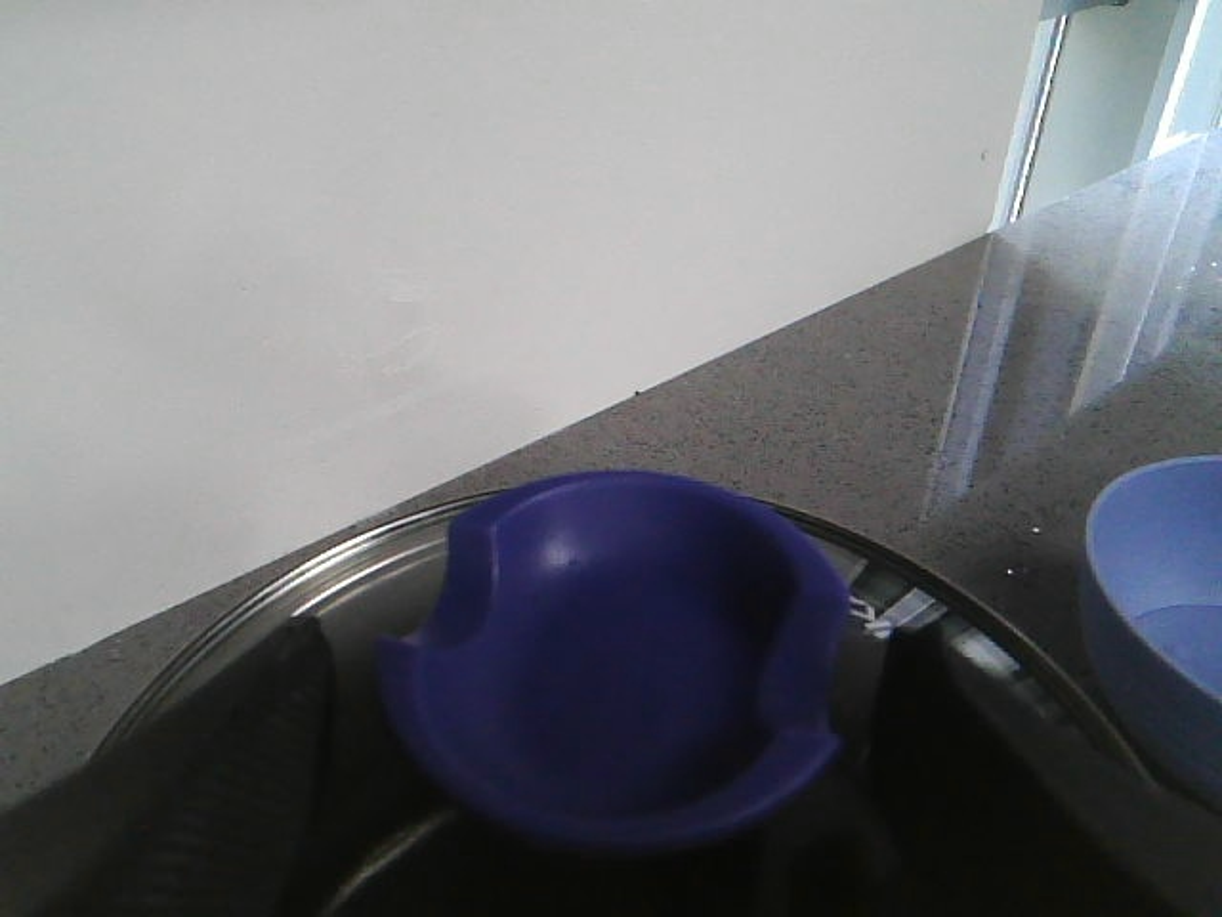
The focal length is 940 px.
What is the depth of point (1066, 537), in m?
0.427
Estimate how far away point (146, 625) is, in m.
0.371
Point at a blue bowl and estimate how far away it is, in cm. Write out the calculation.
Pixel: (613, 682)
Opposite edges: (381, 643), (828, 675)
Size in pixels = √((828 - 381)² + (675 - 643)²) = 448 px
True size ≈ 5.5 cm
Distance from the camera = focal length × true size / size in pixels = 940 × 5.5 / 448 = 11.5 cm
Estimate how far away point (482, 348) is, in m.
0.434
